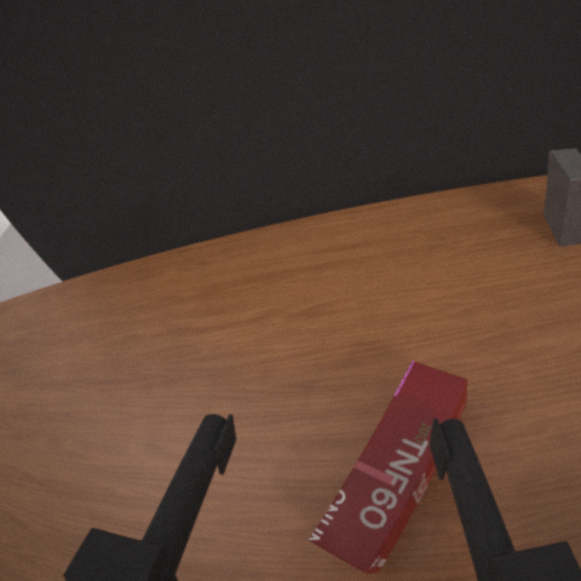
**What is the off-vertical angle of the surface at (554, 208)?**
About 0 degrees.

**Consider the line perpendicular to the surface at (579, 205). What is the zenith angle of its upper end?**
About 90 degrees.

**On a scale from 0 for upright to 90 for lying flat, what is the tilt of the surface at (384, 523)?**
About 90 degrees.

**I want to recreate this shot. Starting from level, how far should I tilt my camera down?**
About 44 degrees.

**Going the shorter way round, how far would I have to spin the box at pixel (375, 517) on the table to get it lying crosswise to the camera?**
About 54 degrees.

